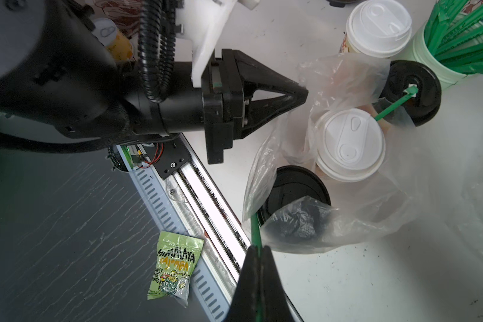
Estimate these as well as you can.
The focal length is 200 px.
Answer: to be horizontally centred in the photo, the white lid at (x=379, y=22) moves left.
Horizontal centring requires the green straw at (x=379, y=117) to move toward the left.
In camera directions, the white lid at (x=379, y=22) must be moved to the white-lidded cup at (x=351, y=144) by 6 centimeters left, 16 centimeters down and 4 centimeters back.
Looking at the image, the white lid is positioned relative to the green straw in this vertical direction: up.
